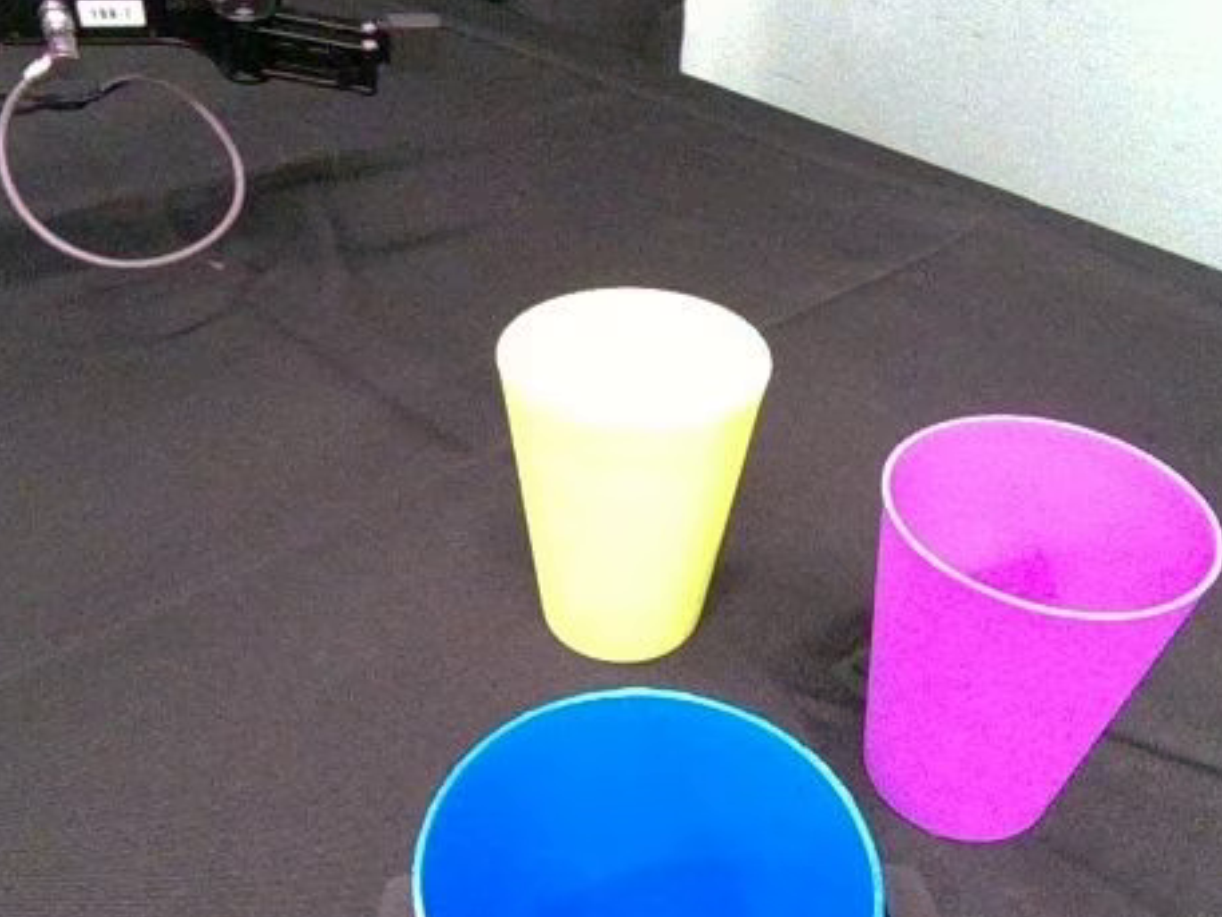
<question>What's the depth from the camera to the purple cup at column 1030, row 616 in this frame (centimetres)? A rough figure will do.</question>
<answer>18 centimetres.</answer>
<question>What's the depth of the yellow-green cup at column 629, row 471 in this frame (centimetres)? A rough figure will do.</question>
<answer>23 centimetres.</answer>
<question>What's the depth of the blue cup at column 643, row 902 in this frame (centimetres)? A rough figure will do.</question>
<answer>19 centimetres.</answer>
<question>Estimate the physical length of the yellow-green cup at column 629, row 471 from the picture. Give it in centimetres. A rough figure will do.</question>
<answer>9 centimetres.</answer>
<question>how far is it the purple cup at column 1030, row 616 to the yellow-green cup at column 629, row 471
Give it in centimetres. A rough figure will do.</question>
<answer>9 centimetres.</answer>
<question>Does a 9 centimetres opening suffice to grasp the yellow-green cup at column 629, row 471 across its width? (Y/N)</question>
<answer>Y.</answer>
